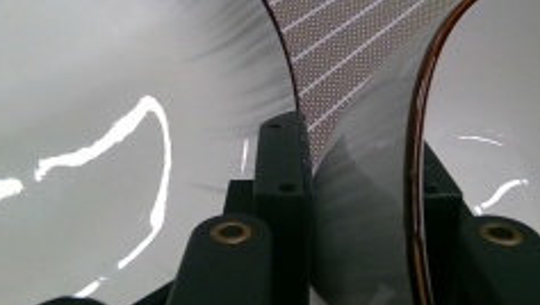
Check: the large plate @ (14, 103) nearer than 70 mm to camera? Answer yes or no.
no

Calculate the distance from the large plate @ (14, 103) to the point at (210, 171).
62 mm

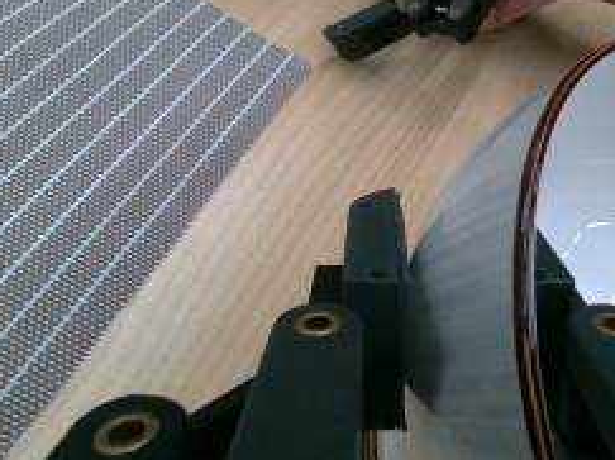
Check: the point at (110, 382) nearer than 440 mm to camera? Answer yes or no.
yes

Calculate the distance from the point at (398, 26) to the point at (44, 294).
191 mm

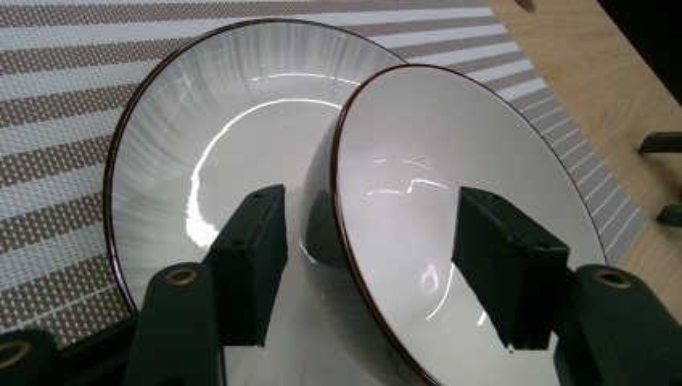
Check: the bowl @ (449, 145) nearer than 100 mm to camera? Answer yes or no.
no

Calculate the distance from the plate @ (200, 121) to the bowl @ (449, 145).
110 mm

